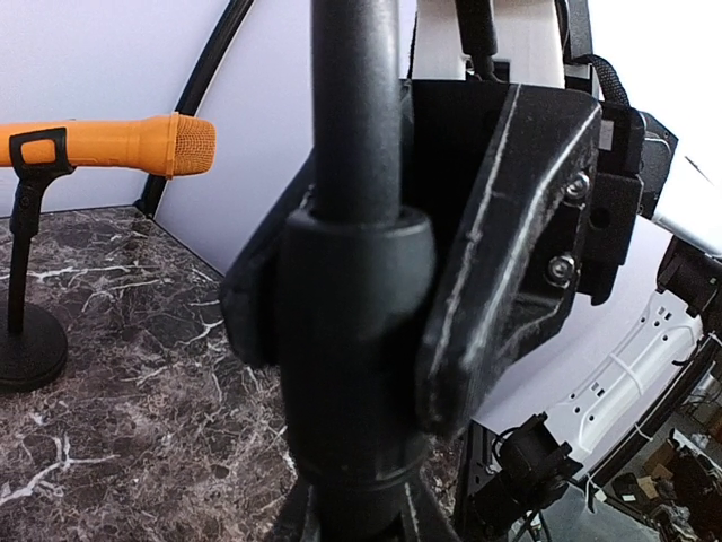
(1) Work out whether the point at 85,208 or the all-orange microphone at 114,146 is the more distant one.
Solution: The point at 85,208 is farther.
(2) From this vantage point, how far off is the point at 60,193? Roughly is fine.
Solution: Depth: 0.50 m.
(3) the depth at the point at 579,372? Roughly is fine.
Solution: Close to 0.55 m.
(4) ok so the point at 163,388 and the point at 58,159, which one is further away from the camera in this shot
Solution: The point at 163,388 sits farther back.
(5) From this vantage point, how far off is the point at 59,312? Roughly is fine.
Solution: 0.34 m or so.
